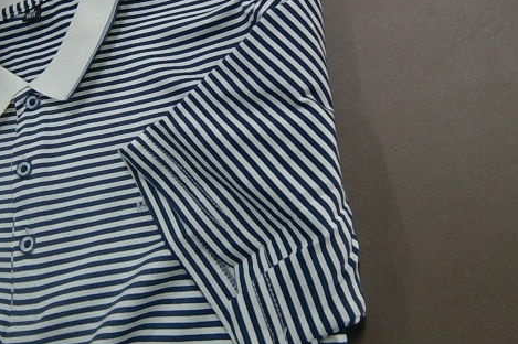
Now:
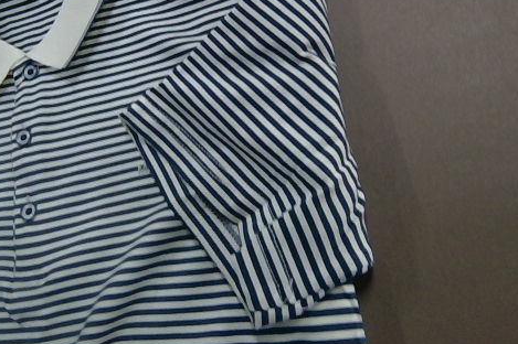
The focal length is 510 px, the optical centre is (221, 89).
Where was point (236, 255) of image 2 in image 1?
[232, 300]
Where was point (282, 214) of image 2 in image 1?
[278, 261]
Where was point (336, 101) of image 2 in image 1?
[333, 149]
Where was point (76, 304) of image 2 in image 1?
[73, 341]
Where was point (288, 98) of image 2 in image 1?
[287, 144]
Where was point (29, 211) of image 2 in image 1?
[27, 243]
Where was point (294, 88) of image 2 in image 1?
[292, 134]
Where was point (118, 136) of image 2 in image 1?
[118, 171]
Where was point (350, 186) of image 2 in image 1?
[345, 235]
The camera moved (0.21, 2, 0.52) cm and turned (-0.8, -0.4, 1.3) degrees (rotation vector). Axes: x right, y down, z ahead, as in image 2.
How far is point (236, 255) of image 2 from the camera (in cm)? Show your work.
Match in image 1: (232, 300)
Lens distortion: small
With the camera's turn undone = (232, 300) rotated by (0.8, 0.4, -1.3) degrees = (240, 291)
Shift in y = 291 - 255 = 36 px
Pixels from centre = 291 - 89 = 202 px
Depth = (focal length * move down - pixels from centre * move ahead) / shift = (510 * 2 - 202 * 0.52) / 36 = (1020 - 105.04) / 36 = 914.96 / 36 = 25.4 cm
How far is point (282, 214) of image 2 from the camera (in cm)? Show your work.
Match in image 1: (278, 261)
Lens distortion: small
With the camera's turn undone = (278, 261) rotated by (0.8, 0.4, -1.3) degrees = (285, 252)
Shift in y = 252 - 214 = 38 px
Pixels from centre = 252 - 89 = 163 px
Depth = (focal length * move down - pixels from centre * move ahead) / shift = (510 * 2 - 163 * 0.52) / 38 = (1020 - 84.76) / 38 = 935.24 / 38 = 24.6 cm
